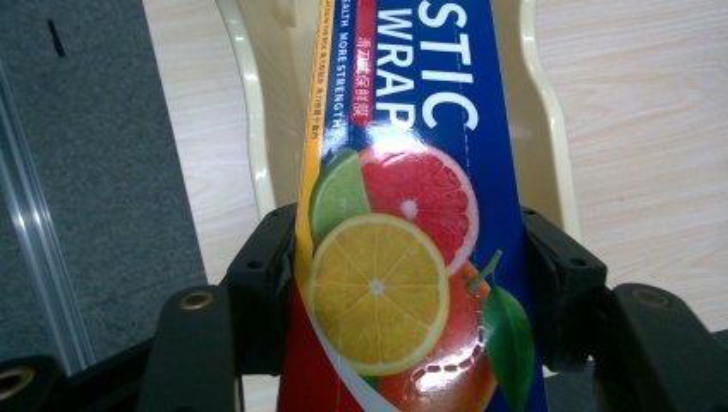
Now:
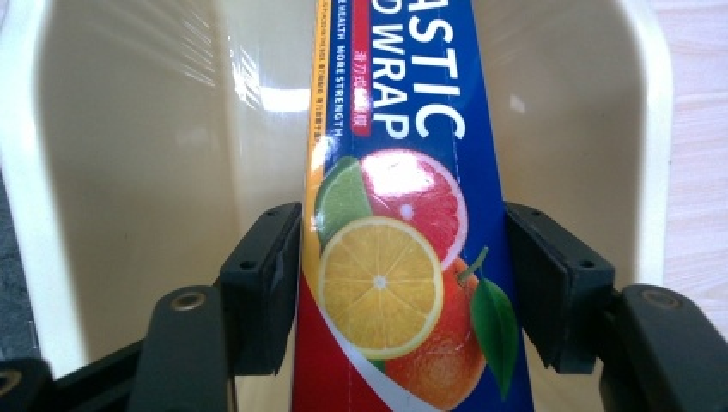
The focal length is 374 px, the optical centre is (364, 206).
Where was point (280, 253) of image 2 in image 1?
on the gripper
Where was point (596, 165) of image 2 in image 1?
[537, 162]
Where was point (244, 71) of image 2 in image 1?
hidden
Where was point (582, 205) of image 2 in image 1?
[535, 185]
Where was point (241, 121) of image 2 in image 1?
hidden
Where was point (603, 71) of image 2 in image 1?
[531, 112]
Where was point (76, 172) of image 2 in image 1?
[277, 188]
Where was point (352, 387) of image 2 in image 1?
moved
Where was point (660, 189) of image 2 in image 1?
[566, 169]
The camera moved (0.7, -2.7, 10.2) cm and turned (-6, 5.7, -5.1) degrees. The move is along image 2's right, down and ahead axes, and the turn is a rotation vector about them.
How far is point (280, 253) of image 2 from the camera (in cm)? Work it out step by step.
In image 1: it moves with the camera, so can't triangulate
Depth ≈ 8.1 cm
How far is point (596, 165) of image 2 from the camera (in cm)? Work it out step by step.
In image 1: (537, 162)
Lens distortion: small
With the camera's turn undone = (537, 162) rotated by (6, -5.7, 5.1) degrees = (501, 138)
Shift in x = 501 - 596 = -95 px
Pixels from centre = 501 - 364 = 137 px
Depth = (focal length * move right - pixels from centre * move ahead) / shift = (374 * 0.7 - 137 * 10.2) / (-95) = (261.8 - 1397.4) / (-95) = -1135.6 / (-95) = 12.0 cm
